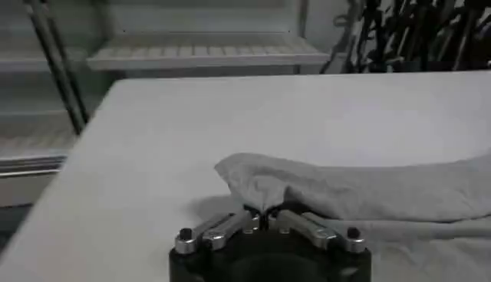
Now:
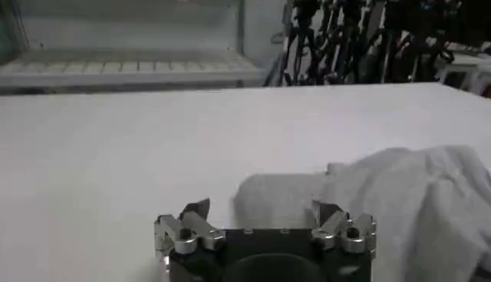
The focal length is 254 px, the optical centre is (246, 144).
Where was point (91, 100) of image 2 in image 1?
[189, 84]
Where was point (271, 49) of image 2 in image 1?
[334, 32]
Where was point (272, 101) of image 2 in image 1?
[350, 88]
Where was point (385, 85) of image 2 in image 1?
[467, 73]
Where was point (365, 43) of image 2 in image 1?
[438, 23]
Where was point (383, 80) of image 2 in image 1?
[456, 66]
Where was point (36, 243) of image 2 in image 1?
[193, 198]
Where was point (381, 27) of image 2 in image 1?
[459, 5]
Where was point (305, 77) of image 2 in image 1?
[369, 61]
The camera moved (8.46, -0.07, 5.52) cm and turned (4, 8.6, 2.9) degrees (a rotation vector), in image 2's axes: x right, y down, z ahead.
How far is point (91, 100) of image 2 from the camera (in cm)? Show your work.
Same point in image 1: (189, 84)
Lens distortion: small
Without the rotation = (189, 84) rotated by (-4, -8.6, -2.9) degrees = (146, 104)
Parallax in x = 146 − 91 = 55 px
Pixels from centre = 146 − 246 = -100 px
Depth = (focal length × move right − pixels from centre × move ahead) ÷ parallax = (254 × 8.46 − (-100) × 5.52) ÷ 55 = (2148.84 − (-552)) ÷ 55 = 2700.84 ÷ 55 = 49.1 cm
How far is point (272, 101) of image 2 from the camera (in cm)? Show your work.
Same point in image 1: (350, 88)
Lens distortion: small
Without the rotation = (350, 88) rotated by (-4, -8.6, -2.9) degrees = (304, 105)
Parallax in x = 304 − 272 = 32 px
Pixels from centre = 304 − 246 = 58 px
Depth = (focal length × move right − pixels from centre × move ahead) ÷ parallax = (254 × 8.46 − 58 × 5.52) ÷ 32 = (2148.84 − 320.16) ÷ 32 = 1828.68 ÷ 32 = 57.1 cm
